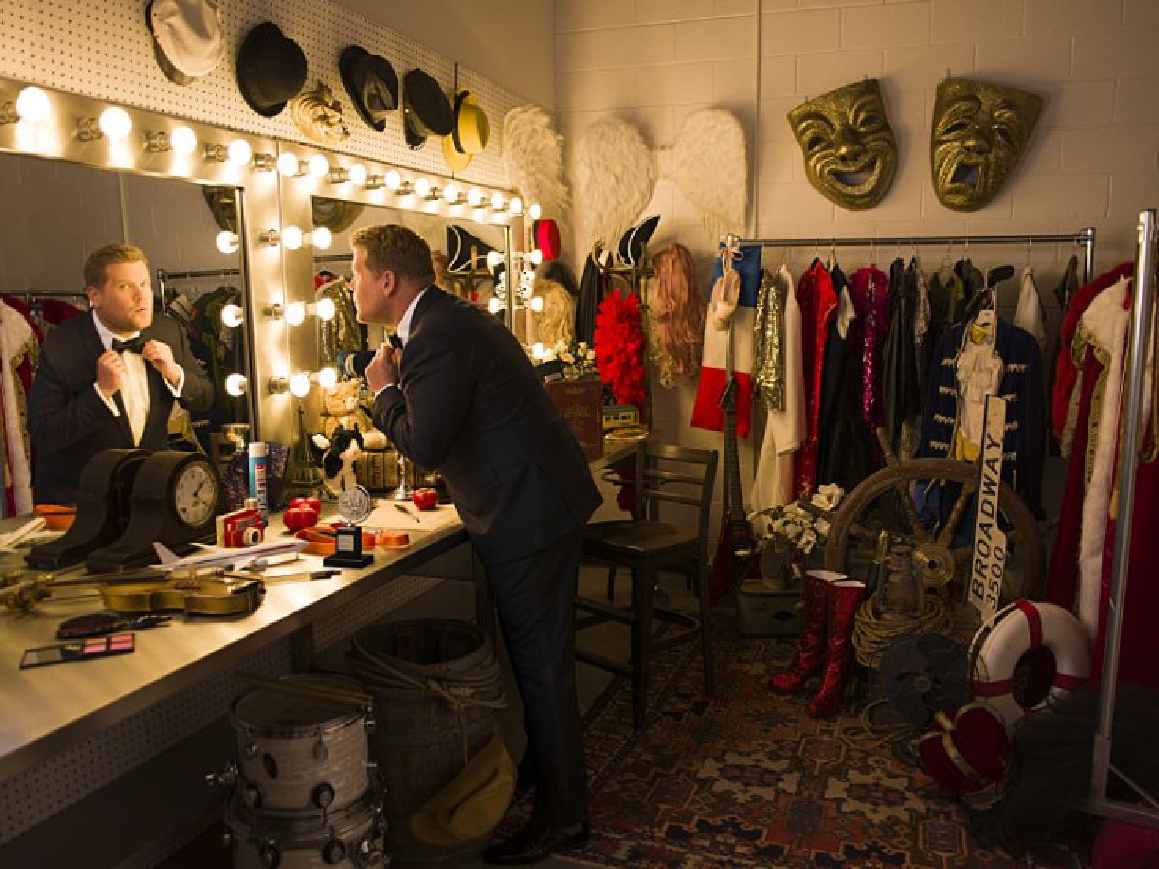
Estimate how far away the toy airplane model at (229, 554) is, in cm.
246.9
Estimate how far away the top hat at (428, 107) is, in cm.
377.0
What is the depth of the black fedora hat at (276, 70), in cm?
289.8
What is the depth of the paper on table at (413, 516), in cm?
299.6
